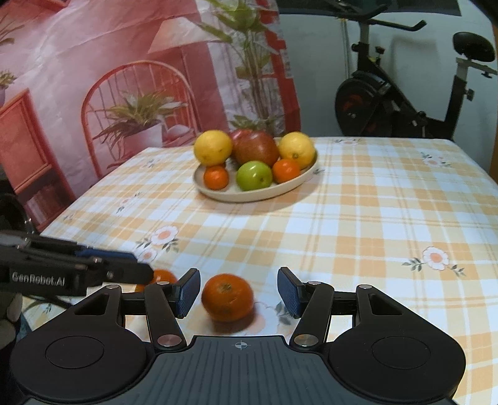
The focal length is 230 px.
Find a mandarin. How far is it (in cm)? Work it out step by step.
Location: (227, 297)
Edges: (205, 309), (250, 286)
Size in the image = √((250 - 205)² + (309 - 286)²) = 51 px
Physical size ≈ 3.8 cm
Distance = focal length × physical size / size in the image = 230 × 3.8 / 51 = 17.1 cm
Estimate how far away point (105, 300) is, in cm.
7.7
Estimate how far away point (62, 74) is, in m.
0.477
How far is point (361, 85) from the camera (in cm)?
99.9
